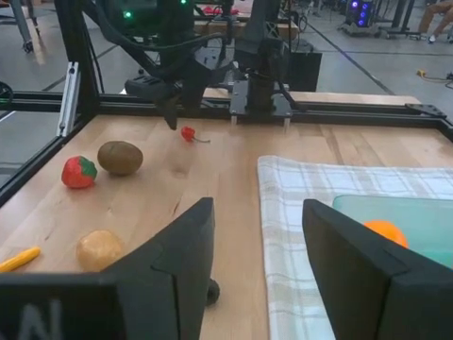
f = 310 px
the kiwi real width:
6.4 centimetres
